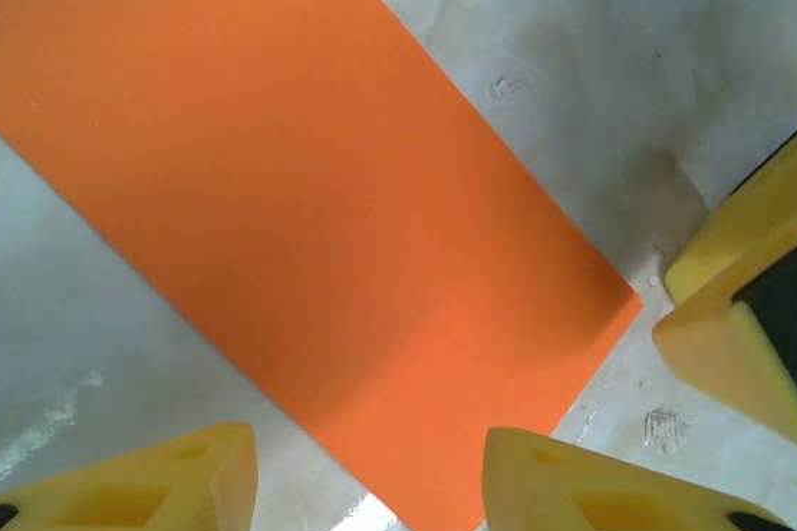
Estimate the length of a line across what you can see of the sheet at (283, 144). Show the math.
True size: about 9.4 cm
Edges: (150, 281), (401, 24)
Size in the image = sqrt((401 - 150)^2 + (281 - 24)^2) = 359 px
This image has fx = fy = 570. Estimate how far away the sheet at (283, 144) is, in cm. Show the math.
Depth = focal length * true size / size in the image = 570 * 9.4 / 359 = 14.9 cm
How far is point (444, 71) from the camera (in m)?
0.158
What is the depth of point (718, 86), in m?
0.189
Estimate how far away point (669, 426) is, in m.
0.174
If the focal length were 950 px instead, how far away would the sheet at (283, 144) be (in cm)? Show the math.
Depth = focal length * true size / size in the image = 950 * 9.4 / 359 = 24.9 cm
